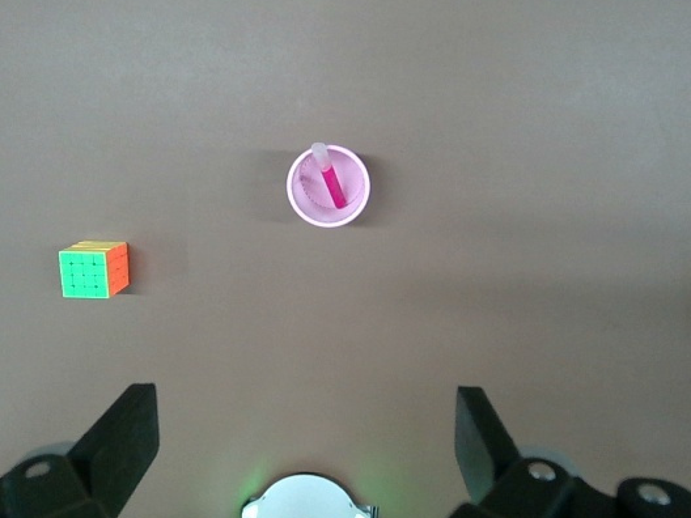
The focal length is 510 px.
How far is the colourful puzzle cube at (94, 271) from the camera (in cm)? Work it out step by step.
True size: about 7.2 cm
Opposite edges: (94, 241), (94, 297)
Size in pixels = 297 - 241 = 56 px
Depth = focal length * true size / size in pixels = 510 * 7.2 / 56 = 65.6 cm
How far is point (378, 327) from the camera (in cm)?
68.0
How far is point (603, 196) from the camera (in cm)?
63.6
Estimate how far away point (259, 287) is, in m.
0.676
